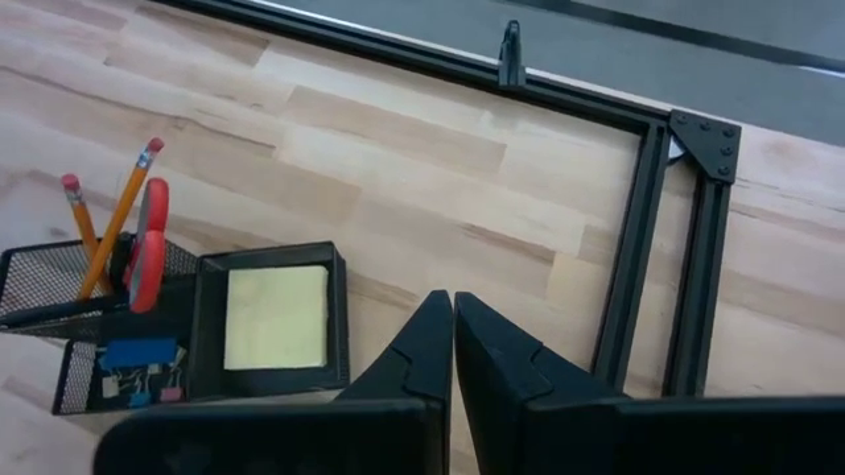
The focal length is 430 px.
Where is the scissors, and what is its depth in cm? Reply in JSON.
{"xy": [145, 271], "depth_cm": 23.5}
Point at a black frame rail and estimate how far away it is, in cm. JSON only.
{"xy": [705, 136], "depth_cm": 38.4}
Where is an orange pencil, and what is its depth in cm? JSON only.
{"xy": [141, 170], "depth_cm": 25.7}
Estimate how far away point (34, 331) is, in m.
0.28
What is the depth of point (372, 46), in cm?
44.0
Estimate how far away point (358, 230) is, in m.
0.39
